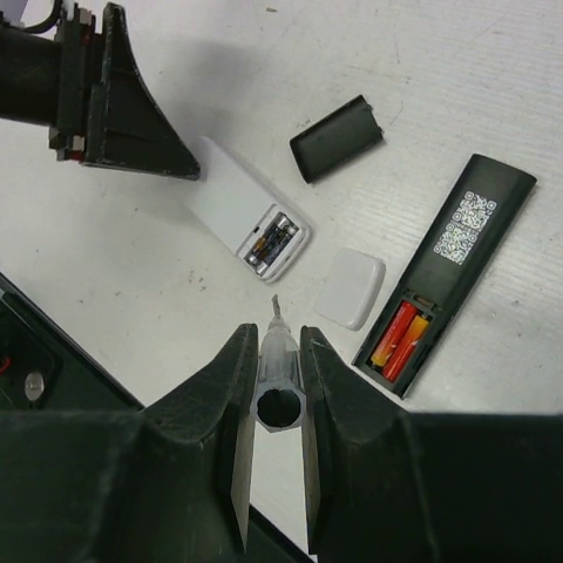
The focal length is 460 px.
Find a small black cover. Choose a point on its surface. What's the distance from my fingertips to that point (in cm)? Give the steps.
Where the fingertips would meet: at (278, 338), depth ~ 14.9 cm
Small black cover: at (348, 131), depth ~ 32.4 cm
Ahead = object depth - fingertip depth = 32.4 - 14.9 = 17.5 cm
Right of the fingertips ~ 4.6 cm
Down from the fingertips ~ -12.3 cm
Distance = sqrt(ahead**2 + right**2 + down**2) = sqrt(17.5**2 + 4.6**2 + (-12.3)**2) = 21.9 cm
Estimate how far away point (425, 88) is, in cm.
30.6
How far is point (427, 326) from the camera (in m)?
0.273
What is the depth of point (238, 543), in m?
0.081
